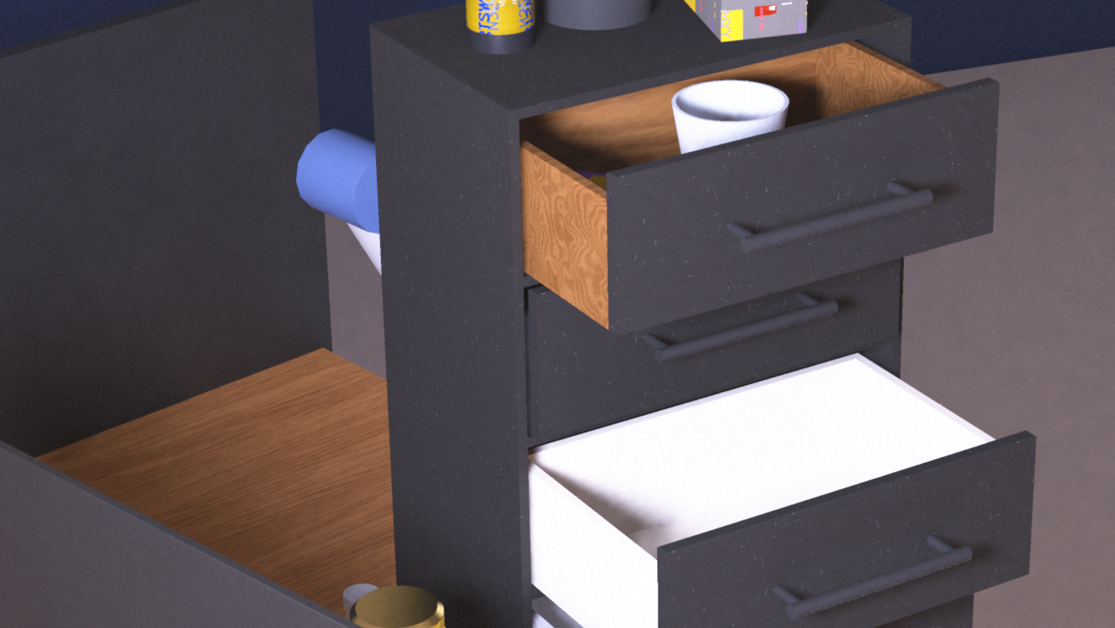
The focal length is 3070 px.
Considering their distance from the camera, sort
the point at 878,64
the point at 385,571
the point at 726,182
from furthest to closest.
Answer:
the point at 385,571 → the point at 878,64 → the point at 726,182

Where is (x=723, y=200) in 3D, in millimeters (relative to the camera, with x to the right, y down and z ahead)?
(114, -78, 2096)

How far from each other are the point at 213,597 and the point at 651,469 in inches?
18.85

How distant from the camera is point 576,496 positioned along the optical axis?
7.623 ft

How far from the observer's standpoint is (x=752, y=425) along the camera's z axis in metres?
2.390

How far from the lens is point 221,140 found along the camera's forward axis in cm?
310.9

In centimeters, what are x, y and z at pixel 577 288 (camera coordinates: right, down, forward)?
(1.4, -1.8, 213.1)

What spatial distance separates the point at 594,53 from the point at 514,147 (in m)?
0.126

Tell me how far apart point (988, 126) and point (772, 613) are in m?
0.381

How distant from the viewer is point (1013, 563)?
2287 millimetres

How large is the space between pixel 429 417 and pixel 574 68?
322 mm

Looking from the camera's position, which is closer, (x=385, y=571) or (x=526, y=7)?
(x=526, y=7)

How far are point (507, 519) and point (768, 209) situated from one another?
1.093 feet

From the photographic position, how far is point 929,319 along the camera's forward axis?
17.217 ft

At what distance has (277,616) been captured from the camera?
1.936 metres

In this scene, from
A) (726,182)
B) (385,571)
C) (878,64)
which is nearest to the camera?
(726,182)

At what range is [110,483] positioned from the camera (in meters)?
3.024

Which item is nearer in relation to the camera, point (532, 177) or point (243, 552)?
point (532, 177)

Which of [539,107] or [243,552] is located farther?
[243,552]

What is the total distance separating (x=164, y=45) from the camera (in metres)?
3.024

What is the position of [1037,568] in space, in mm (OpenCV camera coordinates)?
(701, 372, 4480)

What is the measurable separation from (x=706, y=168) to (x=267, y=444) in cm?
111.2

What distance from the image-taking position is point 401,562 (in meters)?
2.475
